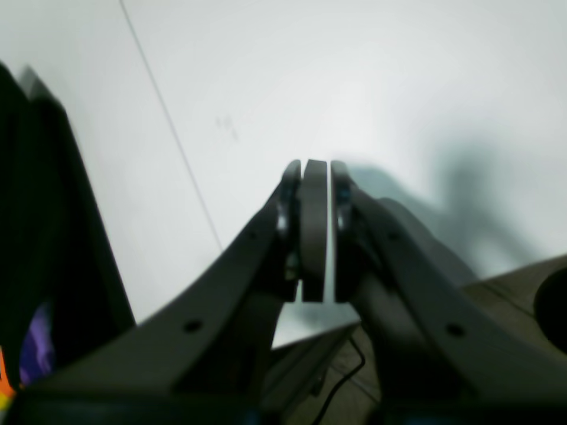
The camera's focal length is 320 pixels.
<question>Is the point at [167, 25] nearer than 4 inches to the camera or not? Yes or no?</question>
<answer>no</answer>
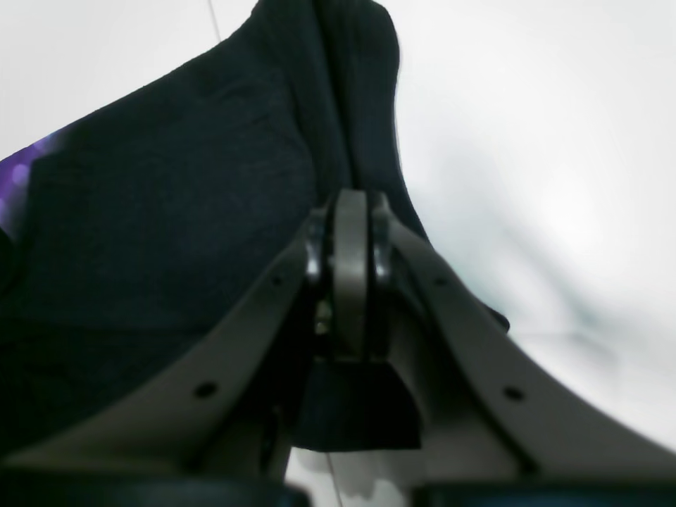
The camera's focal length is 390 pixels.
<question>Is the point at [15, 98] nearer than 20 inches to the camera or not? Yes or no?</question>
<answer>yes</answer>
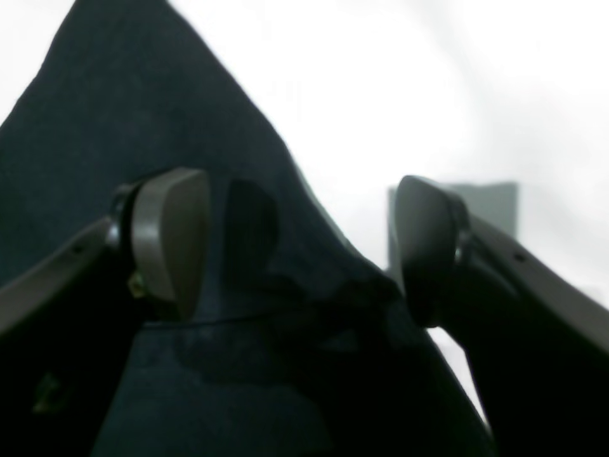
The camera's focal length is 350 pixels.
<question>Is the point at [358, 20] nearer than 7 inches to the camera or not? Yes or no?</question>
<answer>yes</answer>
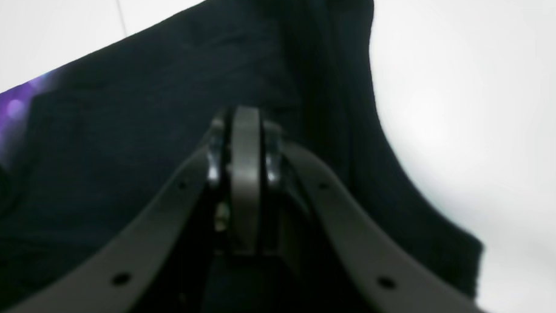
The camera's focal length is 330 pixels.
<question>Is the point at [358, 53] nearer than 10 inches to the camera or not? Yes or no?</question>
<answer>yes</answer>
